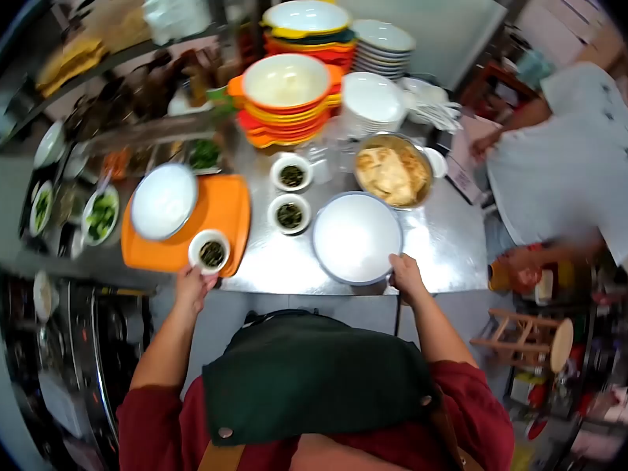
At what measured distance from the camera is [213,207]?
0.574m

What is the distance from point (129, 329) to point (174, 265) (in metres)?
0.717

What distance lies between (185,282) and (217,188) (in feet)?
0.858

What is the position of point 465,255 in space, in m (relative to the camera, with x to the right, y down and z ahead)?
(0.440, 0.057, 0.603)

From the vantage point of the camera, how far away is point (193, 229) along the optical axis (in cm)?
57.7

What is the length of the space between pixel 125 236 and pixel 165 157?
0.257 m

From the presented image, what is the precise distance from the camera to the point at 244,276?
6.196 feet

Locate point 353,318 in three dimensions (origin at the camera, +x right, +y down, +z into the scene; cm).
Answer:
(21.6, 45.6, 125.6)

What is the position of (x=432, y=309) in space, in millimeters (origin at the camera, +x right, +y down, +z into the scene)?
(223, 139, 401)

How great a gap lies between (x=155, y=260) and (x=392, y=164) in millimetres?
688

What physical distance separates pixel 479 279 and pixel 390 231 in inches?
13.82

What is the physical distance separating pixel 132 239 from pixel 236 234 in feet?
1.060

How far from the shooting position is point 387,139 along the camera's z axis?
2.059 feet

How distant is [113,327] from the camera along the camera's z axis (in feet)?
2.649

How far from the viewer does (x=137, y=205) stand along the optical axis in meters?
0.483

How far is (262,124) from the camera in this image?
487 millimetres

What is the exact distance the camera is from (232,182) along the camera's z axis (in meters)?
0.576

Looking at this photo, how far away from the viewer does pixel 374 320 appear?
4.240ft
